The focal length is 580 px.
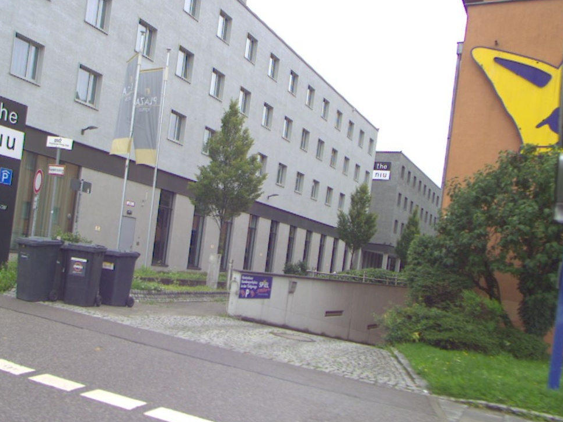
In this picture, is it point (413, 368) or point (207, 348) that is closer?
point (207, 348)

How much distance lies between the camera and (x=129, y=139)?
16.8m

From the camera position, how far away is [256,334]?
925cm

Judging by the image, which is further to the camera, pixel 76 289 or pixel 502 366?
pixel 76 289

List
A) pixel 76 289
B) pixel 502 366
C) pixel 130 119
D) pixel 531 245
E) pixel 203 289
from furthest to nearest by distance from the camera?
pixel 130 119, pixel 203 289, pixel 531 245, pixel 76 289, pixel 502 366

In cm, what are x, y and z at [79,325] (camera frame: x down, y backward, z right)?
(156, -780, -286)

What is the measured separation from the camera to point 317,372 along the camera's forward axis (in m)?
6.78

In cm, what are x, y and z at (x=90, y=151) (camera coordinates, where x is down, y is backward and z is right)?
(-244, -2383, -810)

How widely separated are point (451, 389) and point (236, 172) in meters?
14.4

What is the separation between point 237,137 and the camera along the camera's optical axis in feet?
70.4

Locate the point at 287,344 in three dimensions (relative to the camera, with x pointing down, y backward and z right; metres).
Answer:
(1.98, -8.83, 0.08)

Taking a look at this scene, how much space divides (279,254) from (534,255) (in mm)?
30265

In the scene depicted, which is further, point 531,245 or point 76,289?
point 531,245

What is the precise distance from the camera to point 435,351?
887 centimetres

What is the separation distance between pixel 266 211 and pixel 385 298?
56.0 ft

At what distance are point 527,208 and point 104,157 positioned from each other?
1850 cm

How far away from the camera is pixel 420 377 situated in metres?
7.24

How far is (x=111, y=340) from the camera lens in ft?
23.1

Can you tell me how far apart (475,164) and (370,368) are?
28.3 feet

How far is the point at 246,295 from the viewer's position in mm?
12585

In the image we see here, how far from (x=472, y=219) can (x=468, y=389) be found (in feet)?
18.8

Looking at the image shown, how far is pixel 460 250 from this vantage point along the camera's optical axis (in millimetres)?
11901

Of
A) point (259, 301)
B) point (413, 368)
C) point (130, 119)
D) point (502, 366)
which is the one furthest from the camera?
point (130, 119)
